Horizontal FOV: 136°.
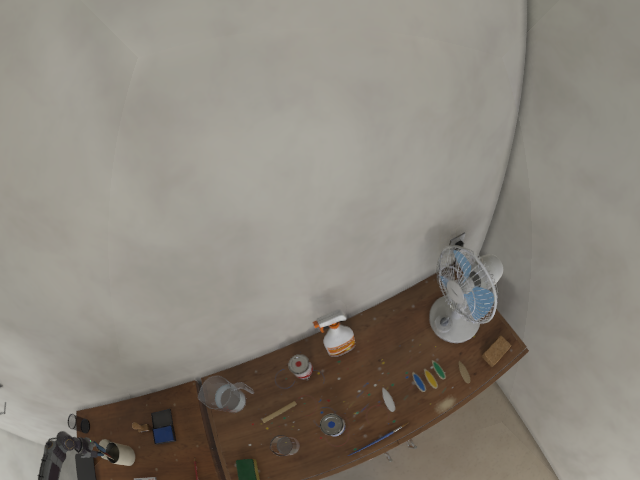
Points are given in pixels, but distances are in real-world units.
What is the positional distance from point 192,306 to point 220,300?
0.268 ft

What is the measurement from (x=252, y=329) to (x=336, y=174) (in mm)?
570

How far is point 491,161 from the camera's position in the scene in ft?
2.519

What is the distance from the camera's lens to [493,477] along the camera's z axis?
89.6 centimetres

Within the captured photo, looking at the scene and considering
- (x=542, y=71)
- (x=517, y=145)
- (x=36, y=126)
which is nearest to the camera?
(x=36, y=126)

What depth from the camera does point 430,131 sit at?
595 mm

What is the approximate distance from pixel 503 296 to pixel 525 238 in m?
0.378

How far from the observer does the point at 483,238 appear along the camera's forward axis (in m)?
1.104

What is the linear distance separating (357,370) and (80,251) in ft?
2.973

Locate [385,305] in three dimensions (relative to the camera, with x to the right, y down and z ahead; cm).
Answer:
(26.1, 26.1, 103.2)

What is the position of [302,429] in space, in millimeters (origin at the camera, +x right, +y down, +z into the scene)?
(-59, 638, 752)

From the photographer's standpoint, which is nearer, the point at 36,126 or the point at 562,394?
the point at 36,126

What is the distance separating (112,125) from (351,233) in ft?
1.994

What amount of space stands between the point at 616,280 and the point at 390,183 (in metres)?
0.829

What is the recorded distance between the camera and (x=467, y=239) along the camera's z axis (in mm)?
1033

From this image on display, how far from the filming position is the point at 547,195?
689 mm

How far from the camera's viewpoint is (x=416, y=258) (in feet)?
3.105

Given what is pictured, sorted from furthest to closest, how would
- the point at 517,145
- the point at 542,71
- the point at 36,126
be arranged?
1. the point at 517,145
2. the point at 542,71
3. the point at 36,126

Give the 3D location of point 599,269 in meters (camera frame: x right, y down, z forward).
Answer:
(0.915, 0.097, 0.538)

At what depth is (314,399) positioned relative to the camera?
0.823 m

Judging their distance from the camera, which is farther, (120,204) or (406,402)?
(406,402)

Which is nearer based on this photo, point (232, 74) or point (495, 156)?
point (232, 74)

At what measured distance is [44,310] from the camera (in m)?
0.448
